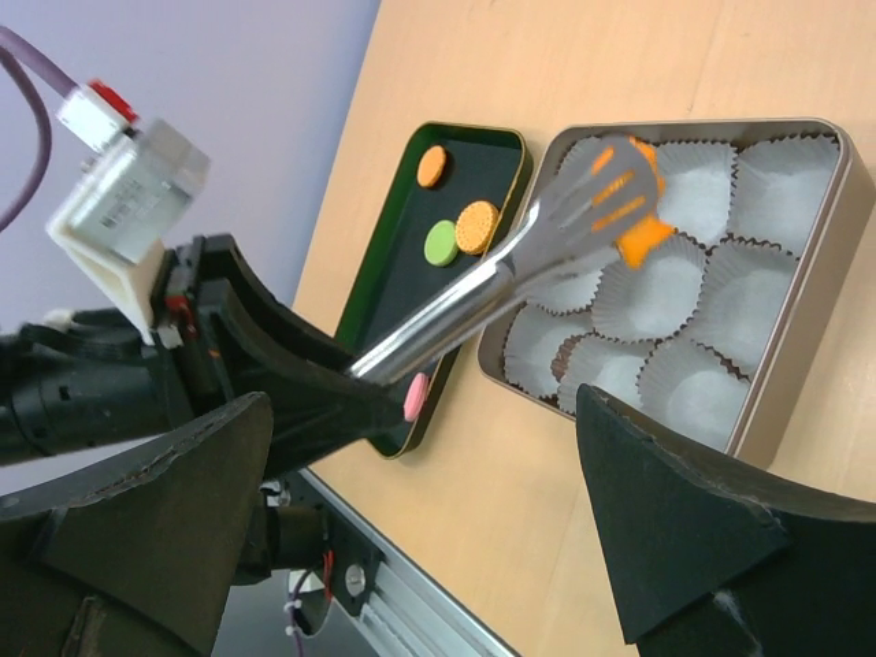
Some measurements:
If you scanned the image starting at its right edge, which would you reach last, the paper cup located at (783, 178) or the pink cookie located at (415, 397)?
The pink cookie.
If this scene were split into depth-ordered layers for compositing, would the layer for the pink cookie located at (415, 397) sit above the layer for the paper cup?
No.
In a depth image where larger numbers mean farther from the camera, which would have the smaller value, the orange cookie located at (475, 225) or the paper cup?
The paper cup.
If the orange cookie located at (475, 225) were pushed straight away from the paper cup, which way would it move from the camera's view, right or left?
Left.
